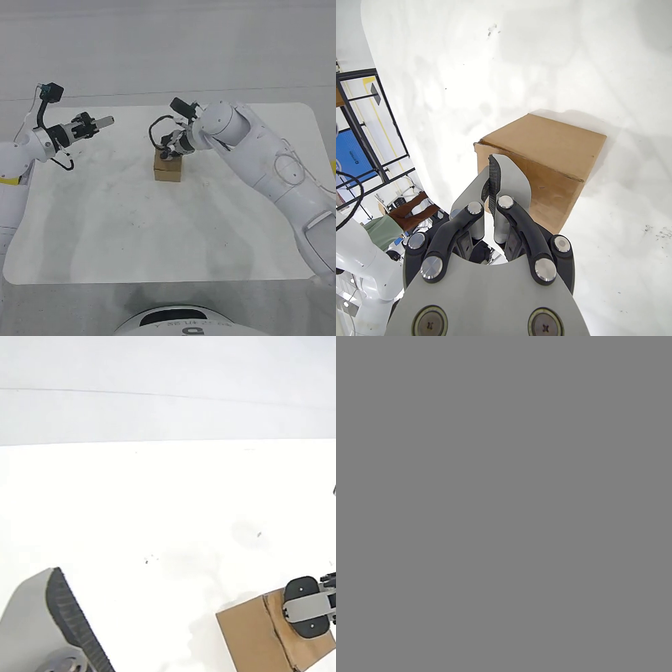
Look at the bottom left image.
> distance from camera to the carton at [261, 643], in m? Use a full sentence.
Looking through the camera, the carton at [261, 643] is about 0.285 m away.
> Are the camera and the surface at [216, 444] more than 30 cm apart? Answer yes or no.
Yes.
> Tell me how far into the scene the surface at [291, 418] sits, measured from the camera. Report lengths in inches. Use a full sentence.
The camera sees the surface at [291, 418] at a depth of 88.3 in.
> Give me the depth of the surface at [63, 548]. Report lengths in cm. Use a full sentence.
Measured from the camera, the surface at [63, 548] is 30.7 cm away.
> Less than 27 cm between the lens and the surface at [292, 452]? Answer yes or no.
No.
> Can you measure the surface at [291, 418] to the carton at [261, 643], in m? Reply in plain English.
Straight-line distance, the surface at [291, 418] to the carton at [261, 643]: 2.214 m.
